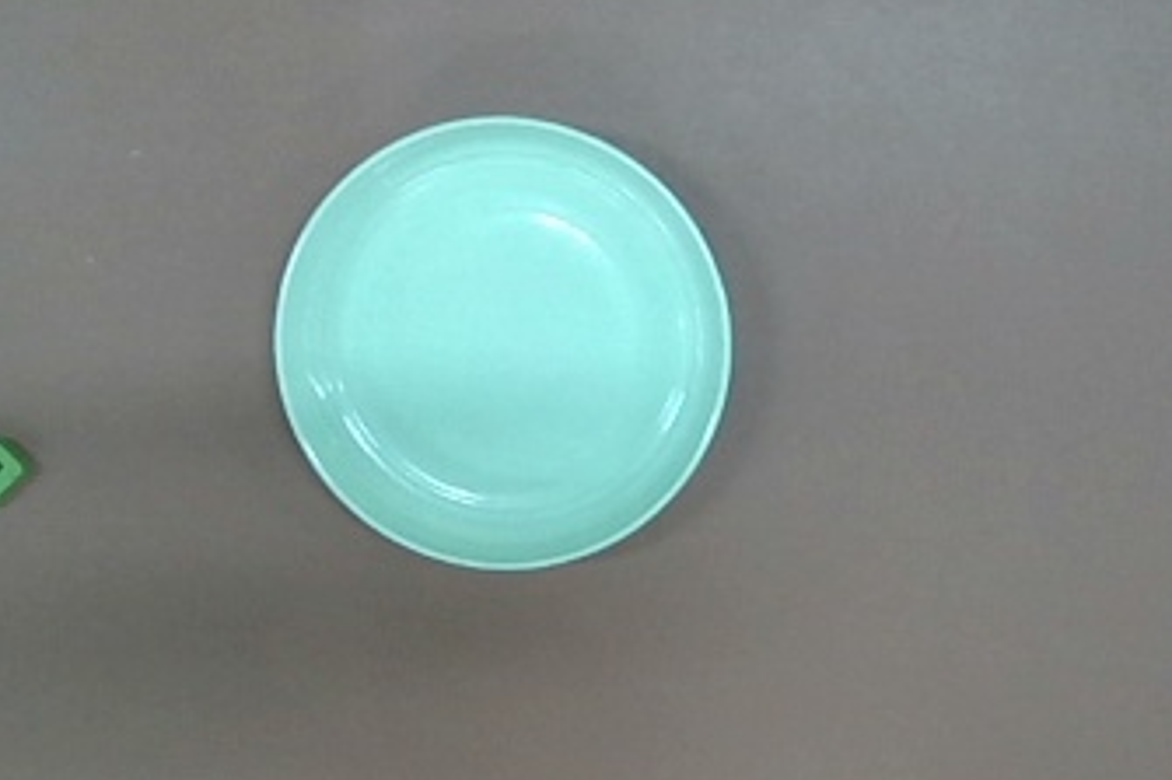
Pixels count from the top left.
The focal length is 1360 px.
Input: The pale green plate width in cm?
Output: 19.8 centimeters
